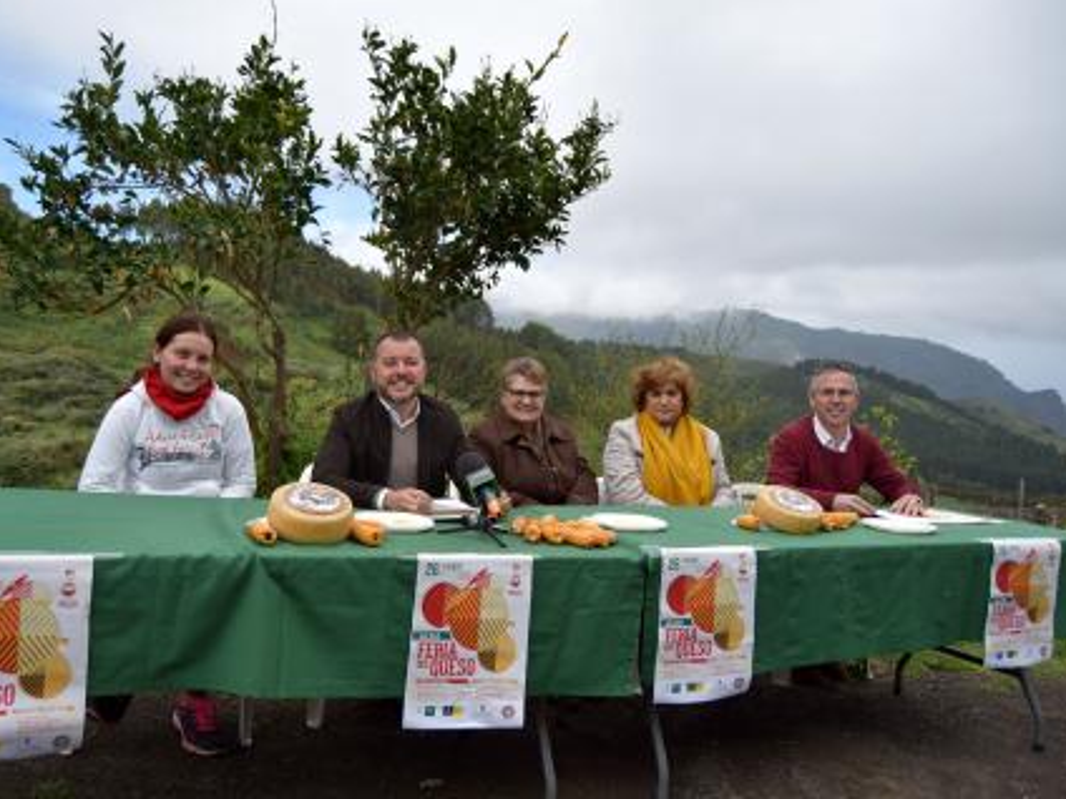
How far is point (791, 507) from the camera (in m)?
3.107
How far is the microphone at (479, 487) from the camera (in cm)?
274.0
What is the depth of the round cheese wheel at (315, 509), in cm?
234.0
